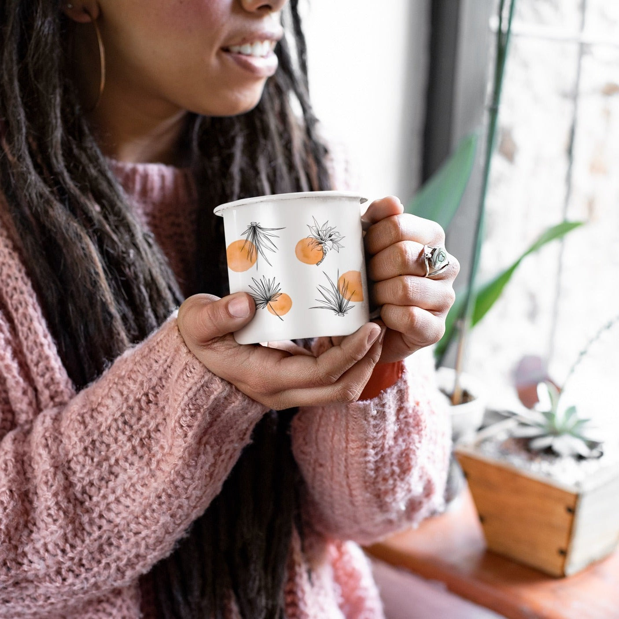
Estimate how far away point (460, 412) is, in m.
1.086
